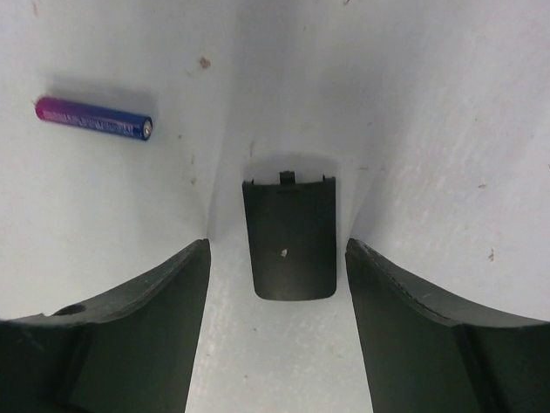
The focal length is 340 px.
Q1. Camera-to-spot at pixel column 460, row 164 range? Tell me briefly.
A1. 13.3 centimeters.

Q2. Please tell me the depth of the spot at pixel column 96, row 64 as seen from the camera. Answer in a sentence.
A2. It's 13.3 centimeters away.

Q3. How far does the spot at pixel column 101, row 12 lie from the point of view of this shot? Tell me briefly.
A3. Close to 12.6 centimeters.

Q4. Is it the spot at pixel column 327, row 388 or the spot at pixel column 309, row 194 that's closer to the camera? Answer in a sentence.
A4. The spot at pixel column 309, row 194 is in front.

